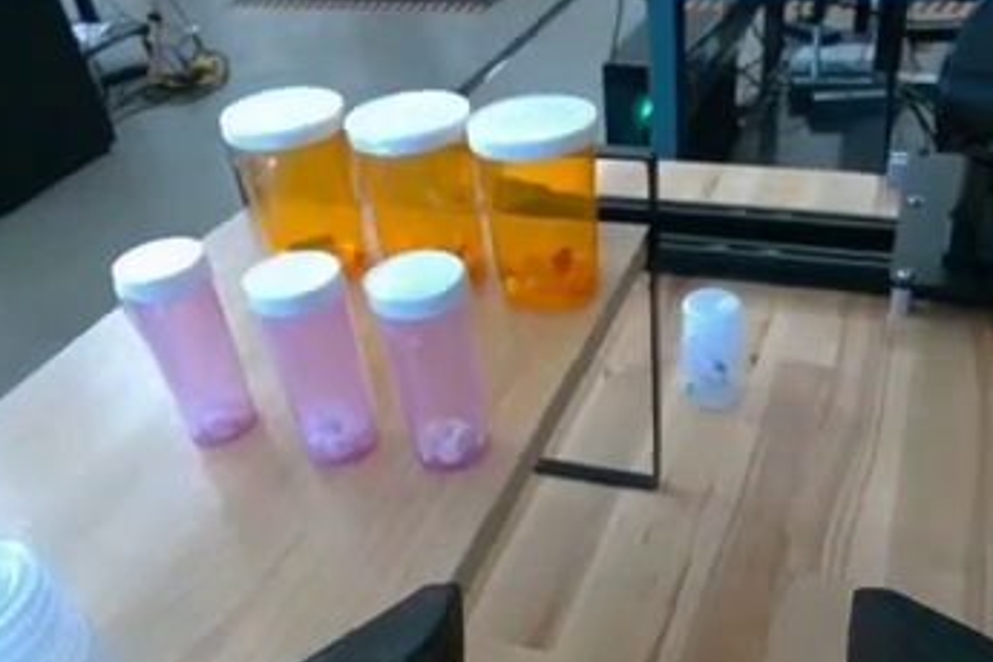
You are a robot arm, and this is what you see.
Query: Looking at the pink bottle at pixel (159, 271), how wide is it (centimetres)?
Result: 2.3 cm
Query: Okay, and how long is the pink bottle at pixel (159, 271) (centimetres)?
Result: 6.4 cm
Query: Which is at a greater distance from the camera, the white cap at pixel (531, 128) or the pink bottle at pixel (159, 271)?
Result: the white cap
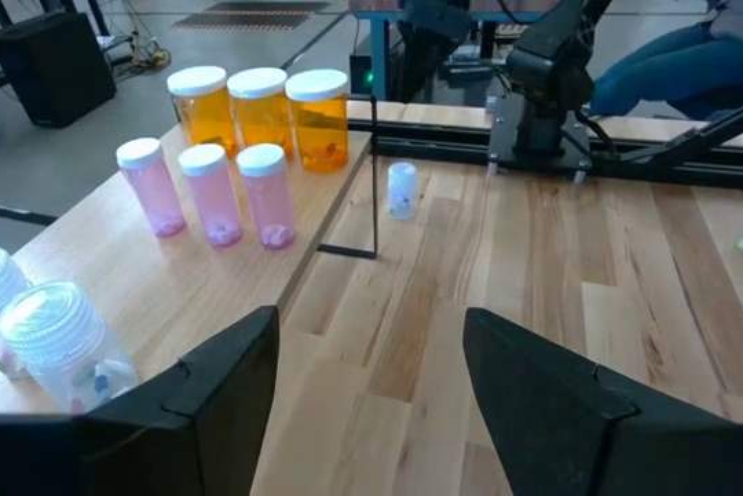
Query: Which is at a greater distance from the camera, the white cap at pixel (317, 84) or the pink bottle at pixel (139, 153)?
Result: the white cap
